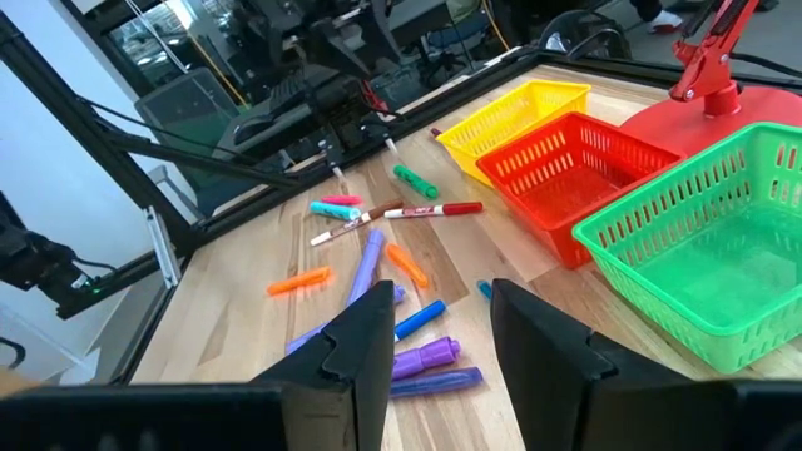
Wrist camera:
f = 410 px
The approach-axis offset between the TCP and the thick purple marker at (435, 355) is 0.146 metres.
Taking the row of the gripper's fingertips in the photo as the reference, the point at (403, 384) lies below it.
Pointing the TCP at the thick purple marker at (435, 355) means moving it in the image down.
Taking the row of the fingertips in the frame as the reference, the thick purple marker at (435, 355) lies below it.
